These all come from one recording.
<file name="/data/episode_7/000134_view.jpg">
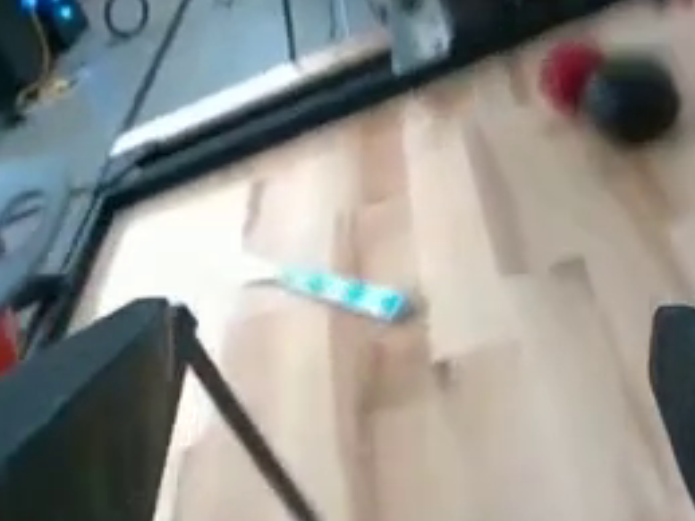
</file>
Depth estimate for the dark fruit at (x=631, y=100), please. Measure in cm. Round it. Approximately 49 cm.
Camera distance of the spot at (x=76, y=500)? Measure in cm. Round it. Approximately 8 cm.
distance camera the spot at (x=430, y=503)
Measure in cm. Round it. Approximately 38 cm.
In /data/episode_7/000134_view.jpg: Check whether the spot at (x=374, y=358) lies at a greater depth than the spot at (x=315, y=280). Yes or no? No.
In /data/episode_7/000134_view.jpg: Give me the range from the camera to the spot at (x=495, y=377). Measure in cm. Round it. Approximately 41 cm.
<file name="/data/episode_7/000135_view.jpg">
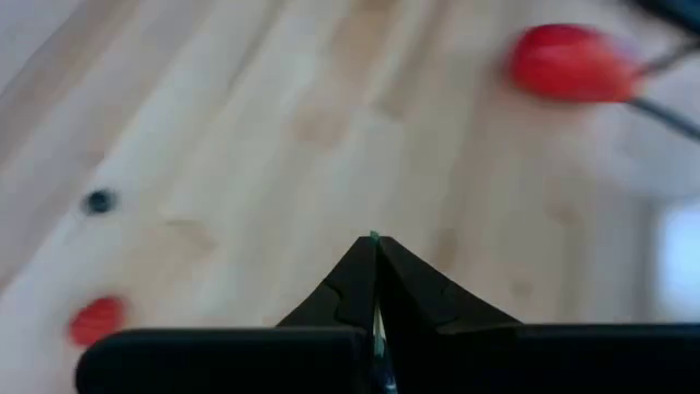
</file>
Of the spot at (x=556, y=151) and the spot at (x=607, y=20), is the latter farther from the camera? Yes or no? Yes.
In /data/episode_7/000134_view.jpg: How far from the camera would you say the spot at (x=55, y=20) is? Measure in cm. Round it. Approximately 456 cm.
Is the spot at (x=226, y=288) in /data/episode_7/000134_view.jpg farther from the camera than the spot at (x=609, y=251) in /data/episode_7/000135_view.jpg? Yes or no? Yes.
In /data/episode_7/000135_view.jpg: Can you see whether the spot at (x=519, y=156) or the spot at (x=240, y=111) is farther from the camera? The spot at (x=519, y=156).
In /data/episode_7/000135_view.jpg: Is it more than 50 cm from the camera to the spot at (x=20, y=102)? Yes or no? No.
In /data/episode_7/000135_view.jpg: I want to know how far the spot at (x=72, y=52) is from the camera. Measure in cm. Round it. Approximately 24 cm.
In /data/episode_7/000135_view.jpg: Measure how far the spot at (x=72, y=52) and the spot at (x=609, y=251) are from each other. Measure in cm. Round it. Approximately 44 cm.
